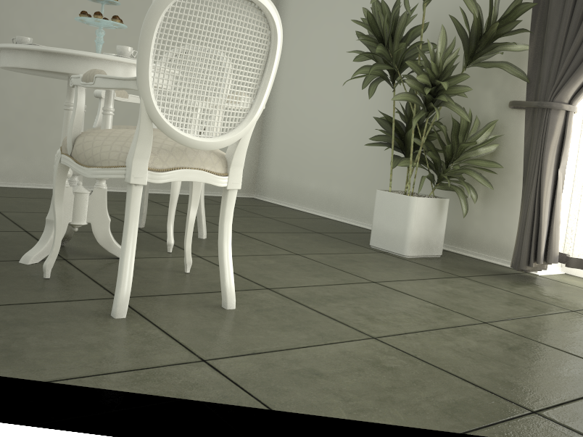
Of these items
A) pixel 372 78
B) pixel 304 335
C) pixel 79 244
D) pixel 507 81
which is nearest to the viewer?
pixel 304 335

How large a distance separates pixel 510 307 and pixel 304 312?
988 mm

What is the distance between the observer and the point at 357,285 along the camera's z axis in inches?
111

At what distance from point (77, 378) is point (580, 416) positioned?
1.23 m

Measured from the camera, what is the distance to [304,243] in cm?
377

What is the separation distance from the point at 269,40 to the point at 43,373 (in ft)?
3.91

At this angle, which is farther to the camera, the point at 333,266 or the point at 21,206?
the point at 21,206

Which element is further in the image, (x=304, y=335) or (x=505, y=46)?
(x=505, y=46)

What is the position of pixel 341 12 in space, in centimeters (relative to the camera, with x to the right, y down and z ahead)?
(40, -166, 505)

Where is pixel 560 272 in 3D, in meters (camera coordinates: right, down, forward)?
(1.58, 0.32, 3.74)

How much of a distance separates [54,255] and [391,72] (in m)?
2.38

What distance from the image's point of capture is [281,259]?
3194 millimetres

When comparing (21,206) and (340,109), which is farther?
(340,109)

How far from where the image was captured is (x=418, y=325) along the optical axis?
2300 mm

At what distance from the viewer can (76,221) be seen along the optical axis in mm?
2692

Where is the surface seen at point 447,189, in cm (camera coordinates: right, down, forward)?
(94, -17, 382)

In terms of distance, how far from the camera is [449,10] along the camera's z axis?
416 cm

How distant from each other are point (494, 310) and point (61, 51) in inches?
77.2

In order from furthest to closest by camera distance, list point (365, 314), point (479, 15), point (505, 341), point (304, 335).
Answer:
point (479, 15), point (365, 314), point (505, 341), point (304, 335)

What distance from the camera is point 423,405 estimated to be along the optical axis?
1.59 meters

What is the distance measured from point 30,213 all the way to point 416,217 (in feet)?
7.23

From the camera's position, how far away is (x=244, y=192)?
234 inches

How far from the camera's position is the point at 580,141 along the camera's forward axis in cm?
339
